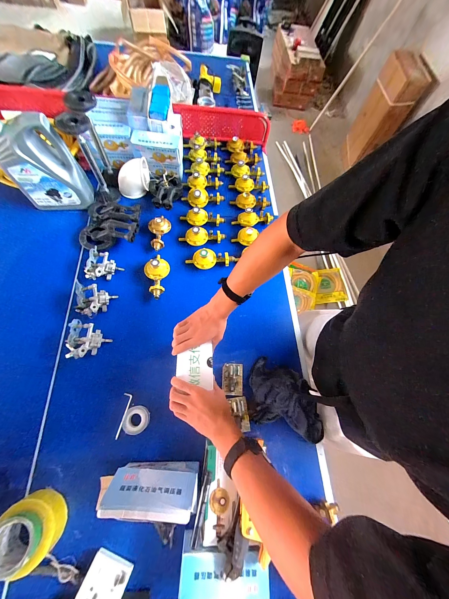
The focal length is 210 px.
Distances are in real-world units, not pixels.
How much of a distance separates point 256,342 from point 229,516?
414 mm

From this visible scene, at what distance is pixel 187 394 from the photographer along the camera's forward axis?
1.561 ft

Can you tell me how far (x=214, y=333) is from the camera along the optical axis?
1.737 ft

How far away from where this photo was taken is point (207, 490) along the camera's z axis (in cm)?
45.9

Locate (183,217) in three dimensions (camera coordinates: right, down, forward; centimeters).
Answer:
(-16.1, -32.1, 80.5)

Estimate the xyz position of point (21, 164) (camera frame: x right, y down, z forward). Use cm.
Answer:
(-61.3, -40.7, 62.3)

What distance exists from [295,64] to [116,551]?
322.4 cm

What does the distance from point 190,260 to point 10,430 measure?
0.663m

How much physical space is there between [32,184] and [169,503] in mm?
974

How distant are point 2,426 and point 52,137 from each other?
80.0cm

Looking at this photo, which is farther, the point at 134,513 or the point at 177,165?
the point at 177,165

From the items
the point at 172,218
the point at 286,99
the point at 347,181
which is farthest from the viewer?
the point at 286,99

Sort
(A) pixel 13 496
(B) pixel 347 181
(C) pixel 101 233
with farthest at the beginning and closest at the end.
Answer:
(C) pixel 101 233 > (A) pixel 13 496 > (B) pixel 347 181

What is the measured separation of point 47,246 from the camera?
754 millimetres

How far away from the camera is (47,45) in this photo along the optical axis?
1152 millimetres

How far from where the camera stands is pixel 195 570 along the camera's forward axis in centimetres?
41.1

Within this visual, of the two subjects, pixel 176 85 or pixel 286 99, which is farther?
pixel 286 99

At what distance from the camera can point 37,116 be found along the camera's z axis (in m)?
0.559

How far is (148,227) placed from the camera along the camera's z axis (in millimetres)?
756

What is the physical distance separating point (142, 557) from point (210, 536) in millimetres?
167

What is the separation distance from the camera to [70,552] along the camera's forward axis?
1.452 ft

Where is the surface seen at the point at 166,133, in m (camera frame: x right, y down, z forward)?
(-0.221, -0.630, 0.787)

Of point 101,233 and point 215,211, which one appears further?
point 215,211
